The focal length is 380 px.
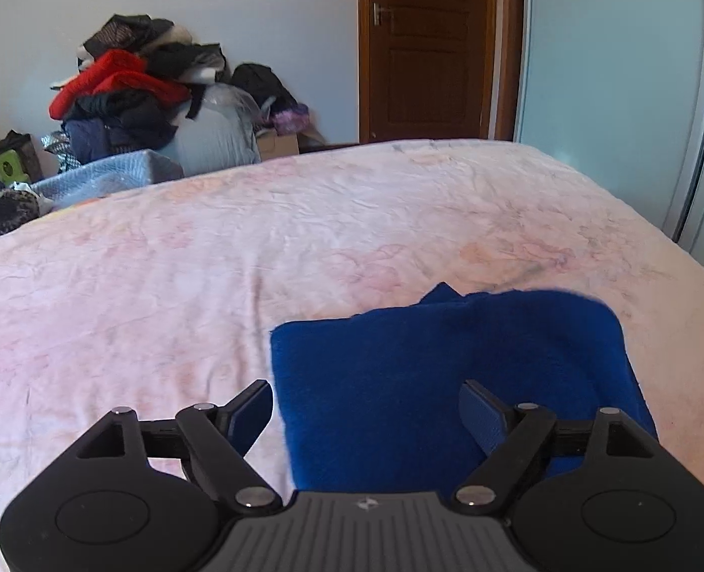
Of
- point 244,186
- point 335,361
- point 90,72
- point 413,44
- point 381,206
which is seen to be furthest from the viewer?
point 413,44

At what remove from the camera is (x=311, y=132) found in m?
2.08

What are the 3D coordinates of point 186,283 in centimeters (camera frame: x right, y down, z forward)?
(-16.0, -0.3, 33.7)

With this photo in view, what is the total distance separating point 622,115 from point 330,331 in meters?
0.93

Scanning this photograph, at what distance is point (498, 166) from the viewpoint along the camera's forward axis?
54.7 centimetres

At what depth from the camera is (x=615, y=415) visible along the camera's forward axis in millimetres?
79

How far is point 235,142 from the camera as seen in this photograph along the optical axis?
162.1 centimetres

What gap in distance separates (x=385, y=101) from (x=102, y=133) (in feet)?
5.24

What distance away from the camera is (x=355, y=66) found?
195.0 centimetres

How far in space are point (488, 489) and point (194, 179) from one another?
618 mm

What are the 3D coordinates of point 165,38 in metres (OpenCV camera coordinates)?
(-0.956, -1.251, 1.413)

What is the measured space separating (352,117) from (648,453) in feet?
7.68

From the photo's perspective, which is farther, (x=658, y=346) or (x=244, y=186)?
(x=244, y=186)

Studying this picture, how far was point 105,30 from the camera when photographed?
1178 mm

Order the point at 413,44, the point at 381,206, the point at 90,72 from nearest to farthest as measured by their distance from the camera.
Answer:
the point at 381,206
the point at 90,72
the point at 413,44

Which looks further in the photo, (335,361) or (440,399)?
(335,361)

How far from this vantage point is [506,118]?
1.20m

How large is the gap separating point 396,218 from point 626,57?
0.79 meters

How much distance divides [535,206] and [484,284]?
0.20 meters

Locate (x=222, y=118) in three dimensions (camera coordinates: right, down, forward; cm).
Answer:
(-61.2, -78.2, 155.3)

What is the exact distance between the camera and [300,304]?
0.31 meters

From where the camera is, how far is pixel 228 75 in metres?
1.79

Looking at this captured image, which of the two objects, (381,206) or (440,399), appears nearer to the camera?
(440,399)
